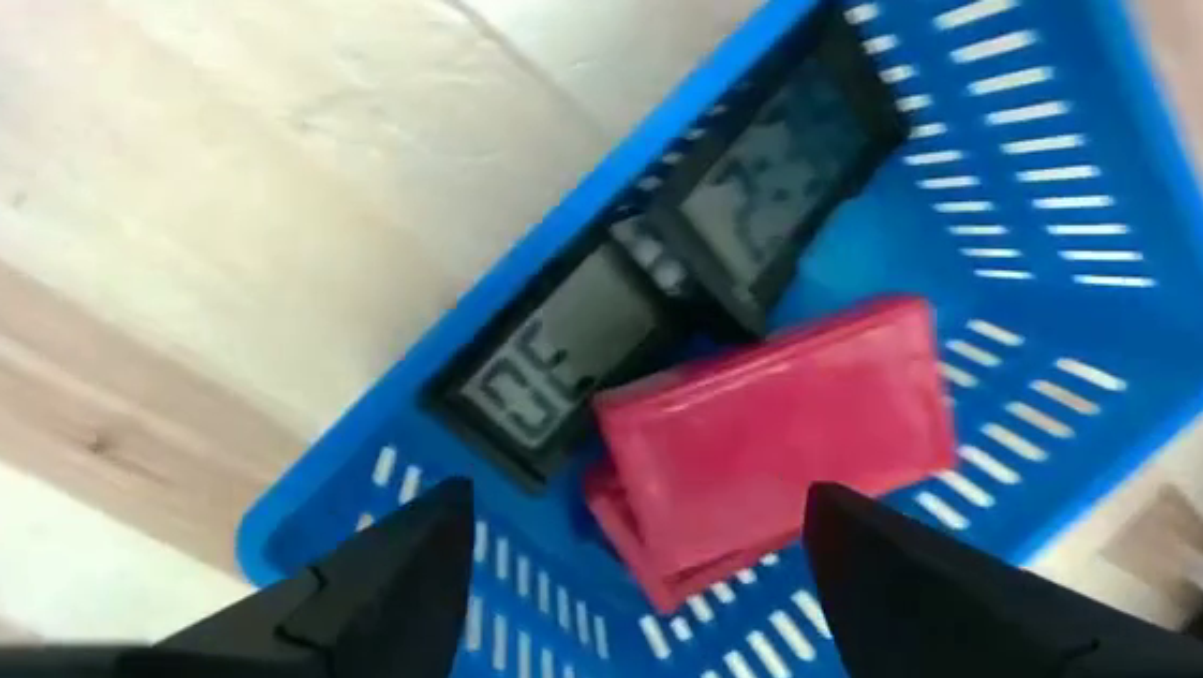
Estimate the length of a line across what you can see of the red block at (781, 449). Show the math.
Real span ≈ 7.2 cm
Opposite edges: (595, 517), (946, 390)
Apparent span = √((946 − 595)² + (517 − 390)²) = 373 px
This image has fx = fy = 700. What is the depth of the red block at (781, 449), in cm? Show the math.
Distance = focal length × real span ÷ apparent span = 700 × 7.2 ÷ 373 = 13.5 cm
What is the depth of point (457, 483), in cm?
10.4
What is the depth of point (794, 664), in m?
0.148
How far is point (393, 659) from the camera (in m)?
0.073
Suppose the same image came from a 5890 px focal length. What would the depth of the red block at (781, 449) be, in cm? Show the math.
Distance = focal length × real span ÷ apparent span = 5890 × 7.2 ÷ 373 = 113.7 cm
